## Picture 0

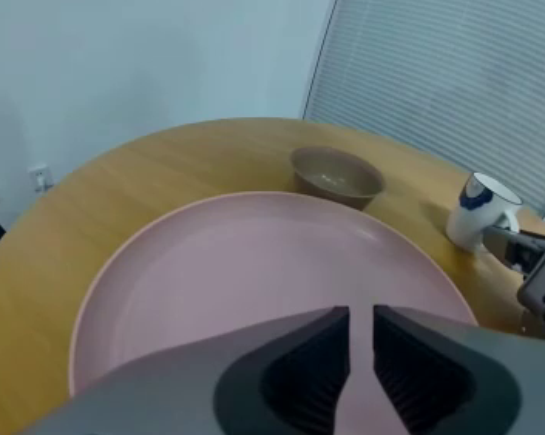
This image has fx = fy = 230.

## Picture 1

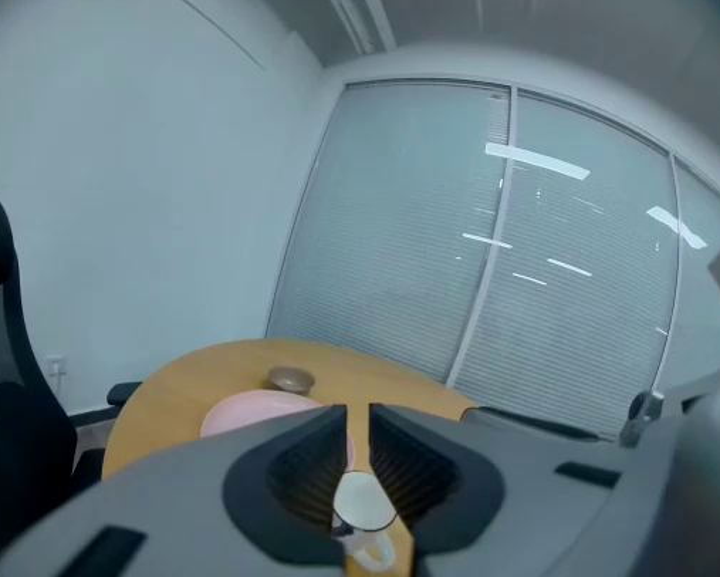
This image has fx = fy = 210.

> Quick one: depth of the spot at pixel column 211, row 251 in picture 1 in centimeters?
About 93.9 cm
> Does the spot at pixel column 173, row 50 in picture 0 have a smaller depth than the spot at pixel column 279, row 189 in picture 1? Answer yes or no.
Yes
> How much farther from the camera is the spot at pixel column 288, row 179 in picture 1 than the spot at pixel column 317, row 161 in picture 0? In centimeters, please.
87.1 cm
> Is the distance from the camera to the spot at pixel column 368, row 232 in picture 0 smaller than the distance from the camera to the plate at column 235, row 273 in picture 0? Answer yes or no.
No
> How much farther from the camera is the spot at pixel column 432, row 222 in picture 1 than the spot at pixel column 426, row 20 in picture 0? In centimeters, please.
45.8 cm
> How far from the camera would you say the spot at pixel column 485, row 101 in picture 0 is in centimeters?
About 42.8 cm
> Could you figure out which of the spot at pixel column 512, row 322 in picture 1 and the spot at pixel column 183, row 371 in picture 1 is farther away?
The spot at pixel column 512, row 322 in picture 1
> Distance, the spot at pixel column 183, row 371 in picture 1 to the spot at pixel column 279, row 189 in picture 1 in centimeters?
About 107.8 cm
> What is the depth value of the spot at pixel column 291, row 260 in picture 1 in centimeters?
About 120.5 cm
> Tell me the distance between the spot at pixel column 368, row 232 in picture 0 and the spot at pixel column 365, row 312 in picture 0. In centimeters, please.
About 7.8 cm
